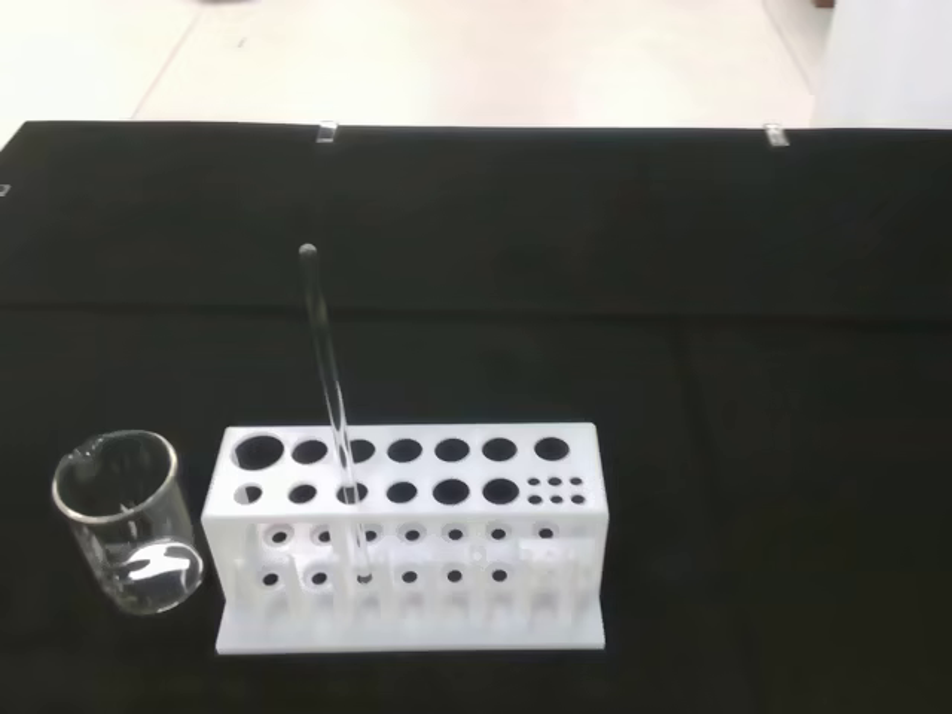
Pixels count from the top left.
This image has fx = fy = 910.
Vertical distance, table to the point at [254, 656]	0.00 m.
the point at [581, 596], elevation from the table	0.02 m.
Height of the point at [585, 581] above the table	0.03 m.
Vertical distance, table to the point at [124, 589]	0.03 m.
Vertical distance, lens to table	0.49 m.
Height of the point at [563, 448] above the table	0.09 m.
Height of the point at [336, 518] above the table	0.09 m.
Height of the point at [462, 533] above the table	0.07 m.
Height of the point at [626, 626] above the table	0.00 m.
